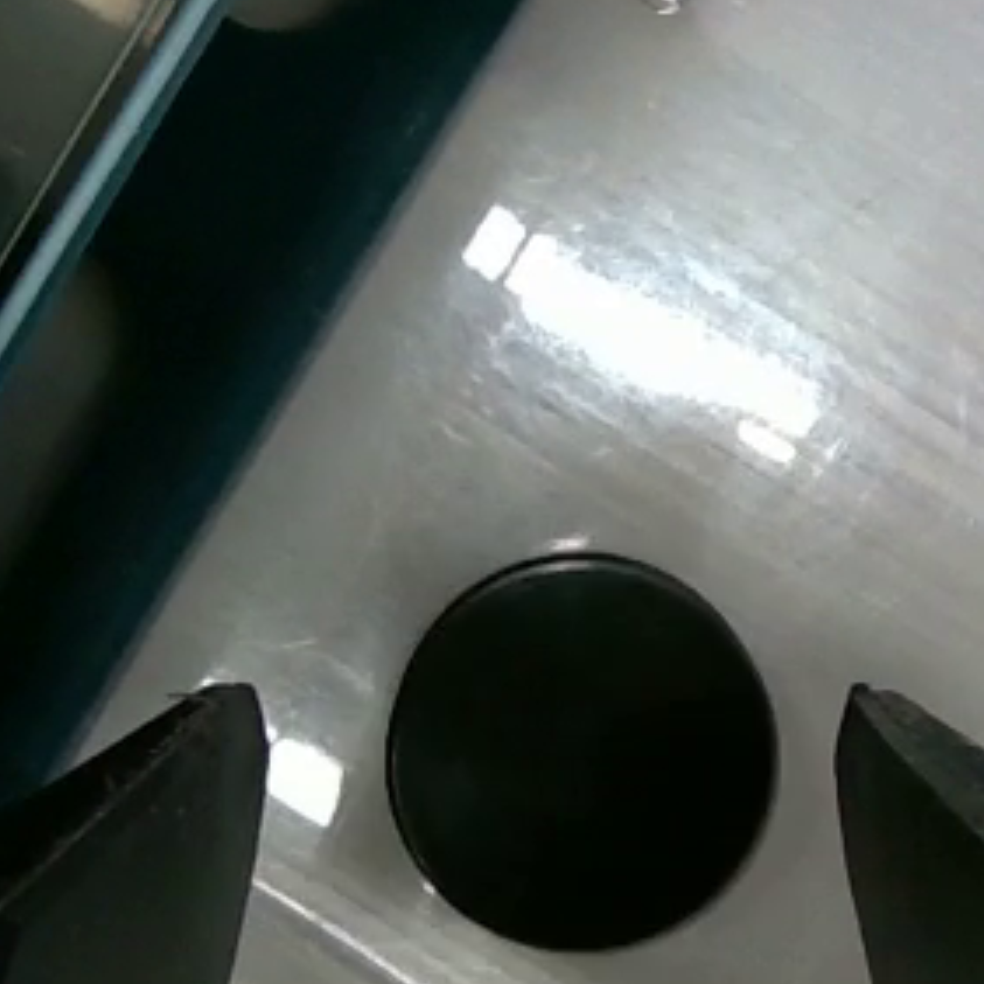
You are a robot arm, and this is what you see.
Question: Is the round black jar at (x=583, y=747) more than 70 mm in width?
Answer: No

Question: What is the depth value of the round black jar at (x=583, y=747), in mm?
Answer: 187

